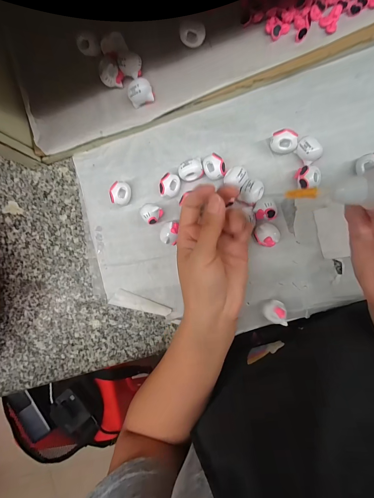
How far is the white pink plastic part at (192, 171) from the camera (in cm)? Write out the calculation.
Edges: (177, 171), (203, 171)
Physical size ≈ 2.7 cm
Size in pixels = 203 - 177 = 26 px
Focal length ≈ 240 px
Depth = focal length * physical size / size in pixels = 240 * 2.7 / 26 = 24.9 cm
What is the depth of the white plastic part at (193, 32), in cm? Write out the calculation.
Edges: (192, 20), (192, 48)
Physical size ≈ 2.8 cm
Size in pixels = 48 - 20 = 28 px
Depth = focal length * physical size / size in pixels = 240 * 2.8 / 28 = 24.0 cm
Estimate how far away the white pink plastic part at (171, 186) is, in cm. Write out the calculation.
Edges: (169, 172), (169, 198)
Physical size ≈ 2.7 cm
Size in pixels = 198 - 172 = 26 px
Depth = focal length * physical size / size in pixels = 240 * 2.7 / 26 = 24.9 cm
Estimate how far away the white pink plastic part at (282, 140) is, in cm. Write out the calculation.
Edges: (269, 142), (298, 142)
Physical size ≈ 2.8 cm
Size in pixels = 298 - 269 = 29 px
Depth = focal length * physical size / size in pixels = 240 * 2.8 / 29 = 23.2 cm
